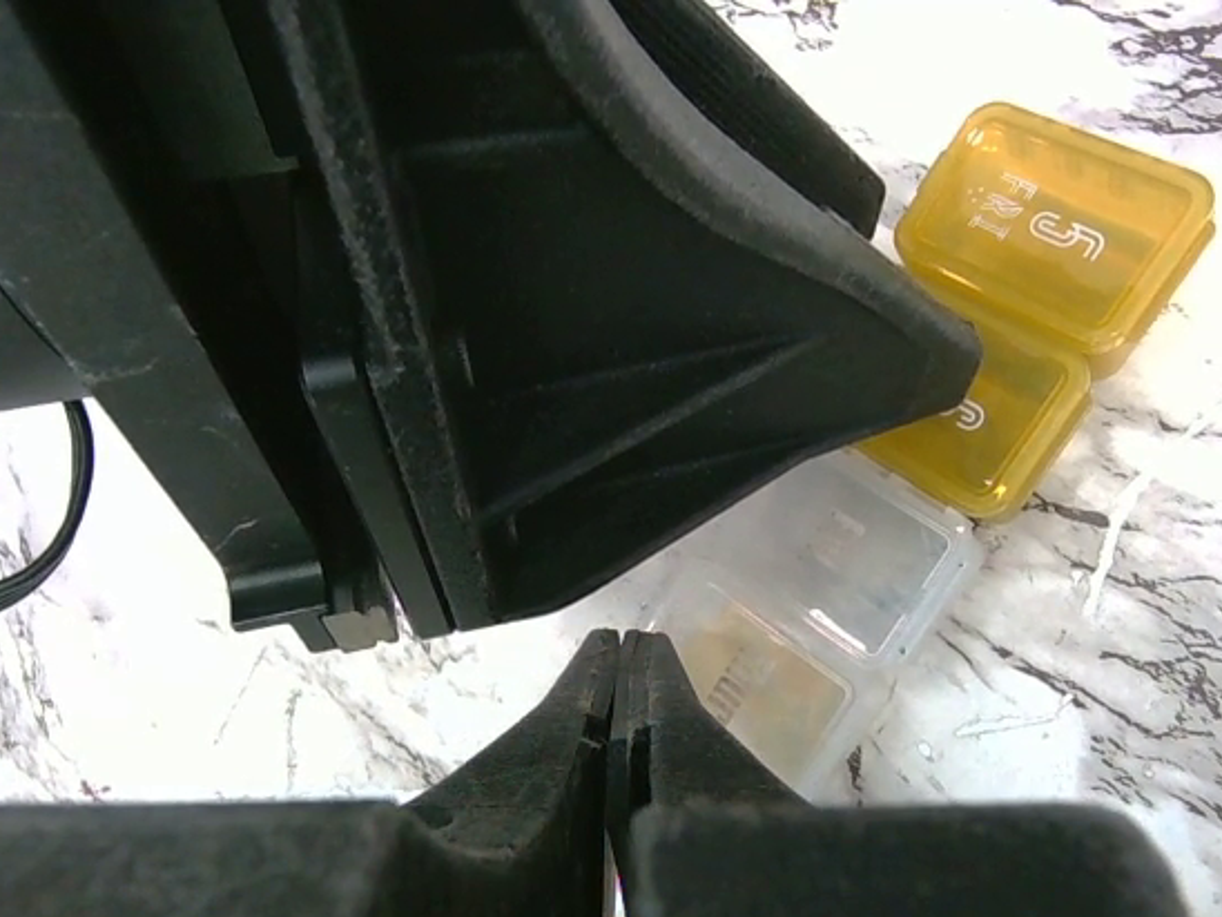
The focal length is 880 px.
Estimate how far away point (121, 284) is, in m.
0.062
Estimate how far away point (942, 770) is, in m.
0.153
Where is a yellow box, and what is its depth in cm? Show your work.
Location: (1046, 228)
Edges: (928, 173), (1173, 286)
Apparent size = √((1173 - 928)² + (286 - 173)²) = 270 px
True size ≈ 4.1 cm
Depth = focal length · true size / apparent size = 880 · 4.1 / 270 = 13.4 cm
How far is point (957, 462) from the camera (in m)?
0.134
